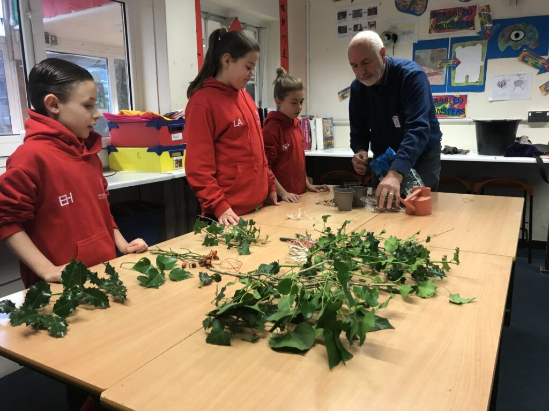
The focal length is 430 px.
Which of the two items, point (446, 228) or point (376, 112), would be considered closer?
point (446, 228)

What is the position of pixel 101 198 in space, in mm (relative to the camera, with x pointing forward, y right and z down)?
(1537, -626, -24)

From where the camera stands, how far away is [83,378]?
2.35 ft

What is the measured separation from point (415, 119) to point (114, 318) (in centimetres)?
168

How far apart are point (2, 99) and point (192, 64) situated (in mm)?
1389

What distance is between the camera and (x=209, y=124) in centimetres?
182

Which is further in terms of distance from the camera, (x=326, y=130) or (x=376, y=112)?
(x=326, y=130)

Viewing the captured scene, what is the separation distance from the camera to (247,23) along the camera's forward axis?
14.7 feet

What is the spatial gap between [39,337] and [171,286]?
1.10 ft

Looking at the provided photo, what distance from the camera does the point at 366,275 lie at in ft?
3.74

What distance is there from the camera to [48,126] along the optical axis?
136 cm

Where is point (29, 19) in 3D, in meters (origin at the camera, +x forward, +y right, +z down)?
(2.63, -1.51, -1.15)

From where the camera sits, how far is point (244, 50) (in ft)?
6.04

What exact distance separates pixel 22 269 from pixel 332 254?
1079 millimetres

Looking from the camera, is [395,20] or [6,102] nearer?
[6,102]

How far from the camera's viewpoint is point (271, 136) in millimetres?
2576

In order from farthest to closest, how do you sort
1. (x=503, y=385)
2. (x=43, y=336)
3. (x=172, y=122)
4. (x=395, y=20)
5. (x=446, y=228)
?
(x=395, y=20) → (x=172, y=122) → (x=503, y=385) → (x=446, y=228) → (x=43, y=336)

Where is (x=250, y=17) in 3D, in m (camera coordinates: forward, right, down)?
(4.38, -0.25, -1.94)

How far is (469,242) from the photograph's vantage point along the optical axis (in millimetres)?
1466

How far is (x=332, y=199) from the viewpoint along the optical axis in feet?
7.43

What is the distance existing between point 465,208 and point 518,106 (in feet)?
7.94

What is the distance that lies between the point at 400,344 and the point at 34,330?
2.43 feet

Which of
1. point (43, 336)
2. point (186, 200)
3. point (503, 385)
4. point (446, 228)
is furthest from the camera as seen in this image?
point (186, 200)
